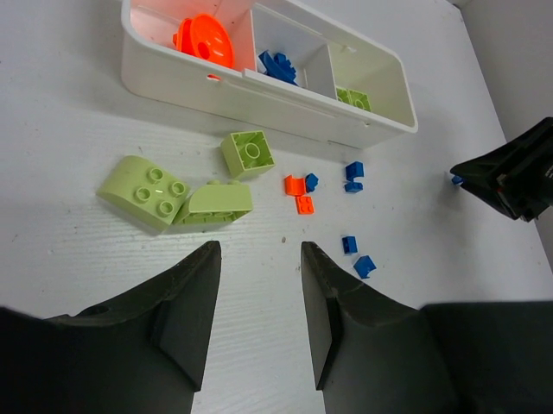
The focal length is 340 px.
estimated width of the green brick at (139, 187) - 0.048 m
